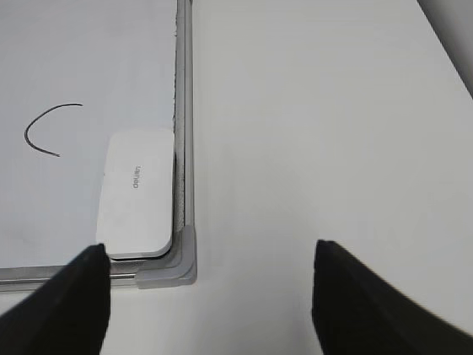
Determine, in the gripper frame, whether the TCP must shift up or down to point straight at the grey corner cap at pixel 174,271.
down
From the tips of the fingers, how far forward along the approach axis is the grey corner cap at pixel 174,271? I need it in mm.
167mm
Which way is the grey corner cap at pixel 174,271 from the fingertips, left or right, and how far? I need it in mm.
left 24mm
